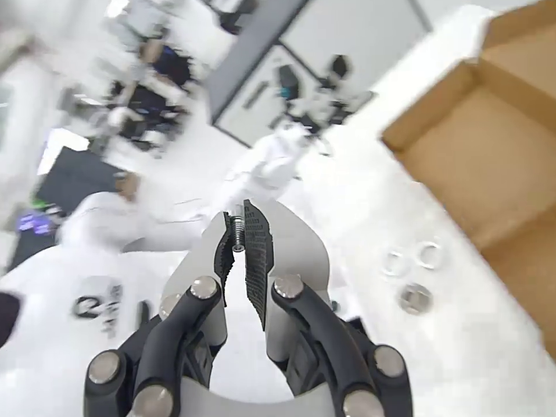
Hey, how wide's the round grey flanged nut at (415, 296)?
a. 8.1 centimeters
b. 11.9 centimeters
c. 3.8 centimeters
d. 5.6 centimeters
d
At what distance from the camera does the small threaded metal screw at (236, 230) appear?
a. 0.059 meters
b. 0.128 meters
b
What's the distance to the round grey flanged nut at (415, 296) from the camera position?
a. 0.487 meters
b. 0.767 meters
a
